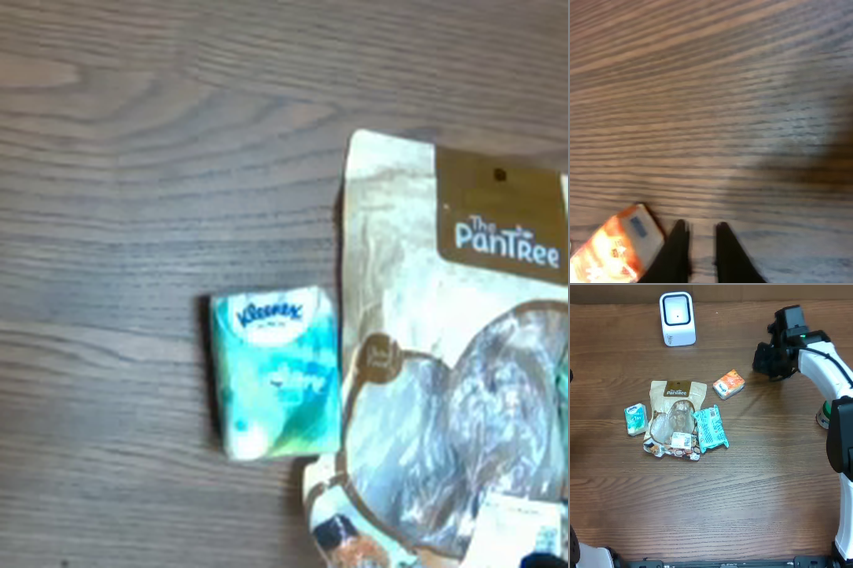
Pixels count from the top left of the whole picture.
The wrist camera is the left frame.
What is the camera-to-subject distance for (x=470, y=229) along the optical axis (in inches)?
16.08

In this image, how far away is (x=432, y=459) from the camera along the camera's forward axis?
395mm

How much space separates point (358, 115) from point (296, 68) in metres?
0.039

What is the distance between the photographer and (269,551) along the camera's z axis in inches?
15.49

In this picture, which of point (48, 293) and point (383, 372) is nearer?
point (48, 293)

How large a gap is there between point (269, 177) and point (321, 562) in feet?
0.623

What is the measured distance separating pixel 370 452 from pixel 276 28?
0.691 feet

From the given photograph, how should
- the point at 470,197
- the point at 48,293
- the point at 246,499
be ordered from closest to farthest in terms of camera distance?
the point at 48,293, the point at 246,499, the point at 470,197

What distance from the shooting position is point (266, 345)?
14.35 inches

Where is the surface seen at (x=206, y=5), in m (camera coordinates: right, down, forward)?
(-0.038, -0.135, 0.395)

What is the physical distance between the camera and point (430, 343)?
39.6 cm

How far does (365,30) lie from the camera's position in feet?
1.386

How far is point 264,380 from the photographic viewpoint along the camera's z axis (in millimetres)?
365

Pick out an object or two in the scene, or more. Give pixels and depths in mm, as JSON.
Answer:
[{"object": "green tissue packet", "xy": [271, 370], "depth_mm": 365}, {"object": "brown pouch", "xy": [486, 323], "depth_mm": 401}]

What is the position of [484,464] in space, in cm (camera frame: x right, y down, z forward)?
(9.1, 8.5, 39.8)

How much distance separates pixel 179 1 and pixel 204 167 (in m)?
0.082

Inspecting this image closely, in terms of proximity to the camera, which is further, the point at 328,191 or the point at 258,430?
the point at 328,191

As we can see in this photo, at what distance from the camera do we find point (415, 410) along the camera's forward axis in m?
0.395
